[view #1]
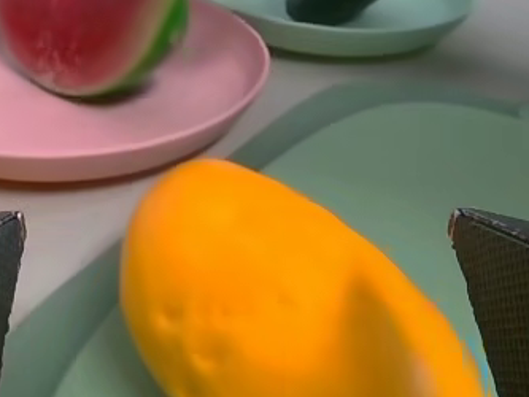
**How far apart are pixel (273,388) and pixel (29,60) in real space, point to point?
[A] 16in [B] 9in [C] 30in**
B

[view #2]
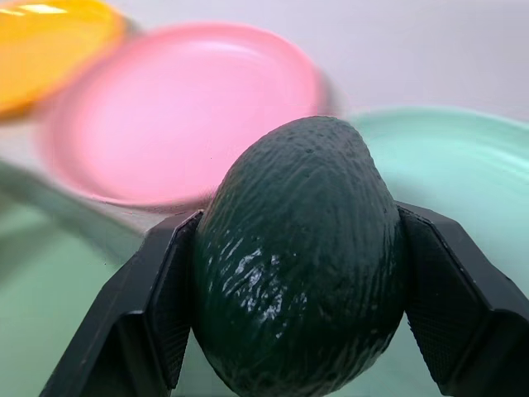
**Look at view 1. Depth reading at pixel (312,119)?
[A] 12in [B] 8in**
A

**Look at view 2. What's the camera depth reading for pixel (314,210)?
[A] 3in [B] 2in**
A

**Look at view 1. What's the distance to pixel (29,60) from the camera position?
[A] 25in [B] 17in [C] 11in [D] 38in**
C

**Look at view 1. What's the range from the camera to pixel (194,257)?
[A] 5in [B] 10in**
A

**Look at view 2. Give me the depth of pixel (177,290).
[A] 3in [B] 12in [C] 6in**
A

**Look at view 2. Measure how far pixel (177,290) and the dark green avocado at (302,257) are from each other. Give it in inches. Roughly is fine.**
1in

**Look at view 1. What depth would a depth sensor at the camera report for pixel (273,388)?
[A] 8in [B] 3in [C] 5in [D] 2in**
C

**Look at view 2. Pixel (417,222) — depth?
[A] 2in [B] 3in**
B

